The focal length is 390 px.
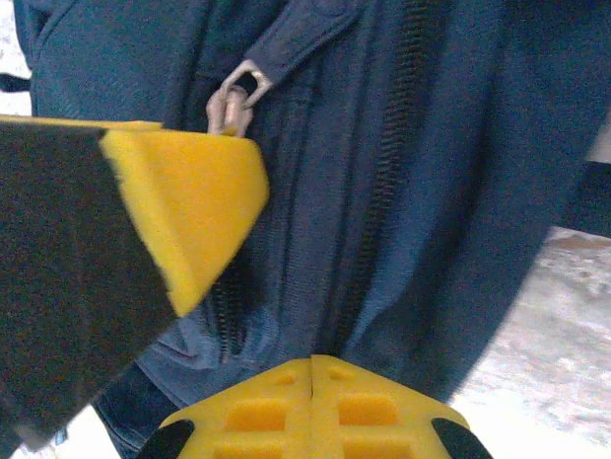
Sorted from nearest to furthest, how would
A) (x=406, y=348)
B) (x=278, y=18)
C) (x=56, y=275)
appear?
(x=56, y=275), (x=278, y=18), (x=406, y=348)

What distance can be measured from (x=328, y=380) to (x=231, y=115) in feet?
0.202

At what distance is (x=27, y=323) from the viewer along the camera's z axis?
0.059 m

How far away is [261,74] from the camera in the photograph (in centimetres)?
8.7

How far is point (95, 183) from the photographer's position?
60 millimetres

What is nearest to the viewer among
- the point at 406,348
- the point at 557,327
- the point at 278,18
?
the point at 278,18

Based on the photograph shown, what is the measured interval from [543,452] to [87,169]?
178mm

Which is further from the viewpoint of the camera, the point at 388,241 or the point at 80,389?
the point at 388,241

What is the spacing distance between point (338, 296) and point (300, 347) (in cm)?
1.8

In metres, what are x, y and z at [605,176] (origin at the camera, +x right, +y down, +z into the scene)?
(0.101, -0.018, 0.127)

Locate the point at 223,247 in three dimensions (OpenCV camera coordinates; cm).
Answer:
(-1.7, 0.4, 7.9)

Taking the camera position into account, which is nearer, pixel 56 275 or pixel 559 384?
pixel 56 275

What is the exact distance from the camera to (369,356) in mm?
107

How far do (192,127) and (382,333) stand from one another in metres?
0.072

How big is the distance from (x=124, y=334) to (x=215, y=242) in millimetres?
23

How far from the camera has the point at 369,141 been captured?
0.090m

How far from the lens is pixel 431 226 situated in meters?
0.095

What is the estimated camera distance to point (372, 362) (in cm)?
10.7

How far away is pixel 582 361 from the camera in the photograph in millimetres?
135

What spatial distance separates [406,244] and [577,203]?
0.260 ft

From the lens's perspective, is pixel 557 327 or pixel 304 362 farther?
pixel 557 327

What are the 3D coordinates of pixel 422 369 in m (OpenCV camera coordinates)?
(0.033, 0.040, 0.109)

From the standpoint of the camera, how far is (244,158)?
0.087 metres
